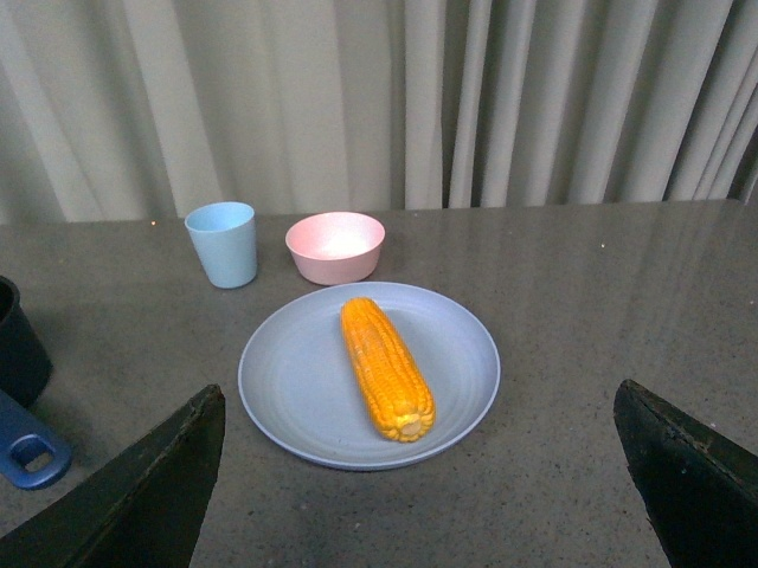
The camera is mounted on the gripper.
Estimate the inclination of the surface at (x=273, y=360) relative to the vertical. 61°.
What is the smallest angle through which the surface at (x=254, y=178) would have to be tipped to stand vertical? 0°.
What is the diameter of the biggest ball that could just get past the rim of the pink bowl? 0.111 m.
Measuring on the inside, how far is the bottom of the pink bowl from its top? 0.040 m.
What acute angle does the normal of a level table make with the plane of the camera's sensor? 33°.
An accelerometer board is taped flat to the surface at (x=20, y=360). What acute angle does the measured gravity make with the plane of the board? 5°.
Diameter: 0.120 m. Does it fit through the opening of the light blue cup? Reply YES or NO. NO.
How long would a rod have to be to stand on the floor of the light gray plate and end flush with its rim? 0.023 m.
